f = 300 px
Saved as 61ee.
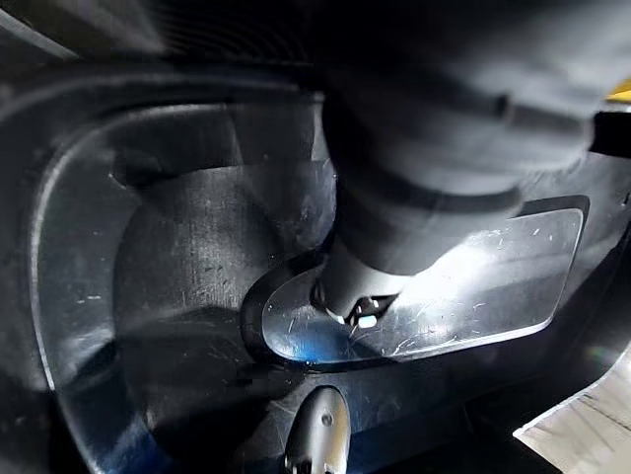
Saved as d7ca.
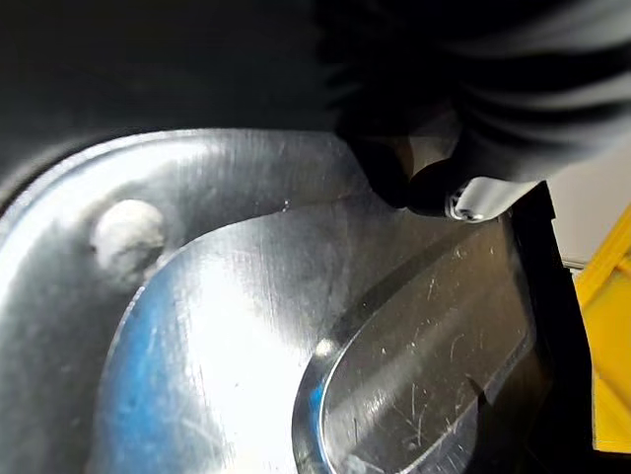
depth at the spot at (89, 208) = 3.4 inches.
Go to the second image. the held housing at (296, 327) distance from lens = 3.7 inches.
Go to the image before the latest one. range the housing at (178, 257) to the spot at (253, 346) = 1.9 inches.
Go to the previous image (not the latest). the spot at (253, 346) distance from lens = 4.8 inches.
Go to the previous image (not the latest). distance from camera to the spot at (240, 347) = 4.8 inches.
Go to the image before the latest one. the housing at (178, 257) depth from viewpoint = 3.9 inches.
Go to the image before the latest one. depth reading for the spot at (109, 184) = 3.4 inches.
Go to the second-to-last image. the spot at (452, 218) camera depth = 2.4 inches.
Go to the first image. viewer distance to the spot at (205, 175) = 3.6 inches.
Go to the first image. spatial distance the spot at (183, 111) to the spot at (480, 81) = 2.8 inches.
